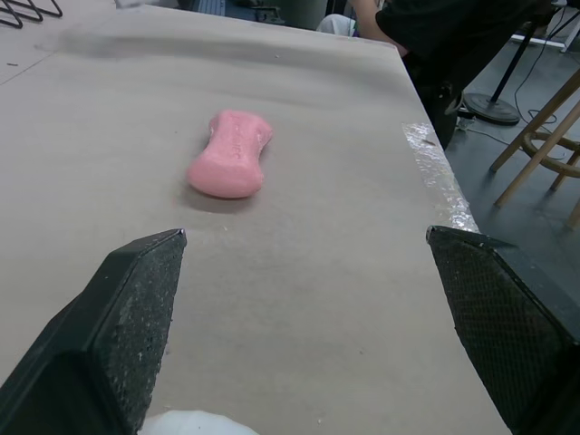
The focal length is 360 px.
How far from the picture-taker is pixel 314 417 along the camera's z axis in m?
0.141

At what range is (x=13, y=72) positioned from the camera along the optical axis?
336mm

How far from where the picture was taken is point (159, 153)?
0.882 feet

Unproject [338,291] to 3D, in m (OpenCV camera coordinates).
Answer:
(0.025, 0.040, 0.190)

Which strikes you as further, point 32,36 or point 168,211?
point 32,36

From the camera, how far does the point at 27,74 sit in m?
0.339

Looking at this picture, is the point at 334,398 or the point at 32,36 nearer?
the point at 334,398

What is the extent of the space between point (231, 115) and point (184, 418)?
0.206m

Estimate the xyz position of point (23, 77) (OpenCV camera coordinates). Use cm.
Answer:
(-25.4, -13.3, 33.4)

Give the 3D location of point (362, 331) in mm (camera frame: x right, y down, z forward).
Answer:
(35, 56, 174)

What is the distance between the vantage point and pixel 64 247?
19.1cm

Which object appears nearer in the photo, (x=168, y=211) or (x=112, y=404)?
(x=112, y=404)

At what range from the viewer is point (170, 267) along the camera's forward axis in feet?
0.292

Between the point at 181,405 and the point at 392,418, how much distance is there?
3.36 inches

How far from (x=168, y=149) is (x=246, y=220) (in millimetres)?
100

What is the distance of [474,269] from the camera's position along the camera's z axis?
0.079m

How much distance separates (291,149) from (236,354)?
180mm

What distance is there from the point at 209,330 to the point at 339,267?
7.9cm

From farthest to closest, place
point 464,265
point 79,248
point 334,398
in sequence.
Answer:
1. point 79,248
2. point 334,398
3. point 464,265

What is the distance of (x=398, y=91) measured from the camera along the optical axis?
415 millimetres

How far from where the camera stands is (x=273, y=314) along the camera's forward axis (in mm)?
175

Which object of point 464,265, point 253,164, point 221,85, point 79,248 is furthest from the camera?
point 221,85

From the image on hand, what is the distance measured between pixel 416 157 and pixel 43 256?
0.279m
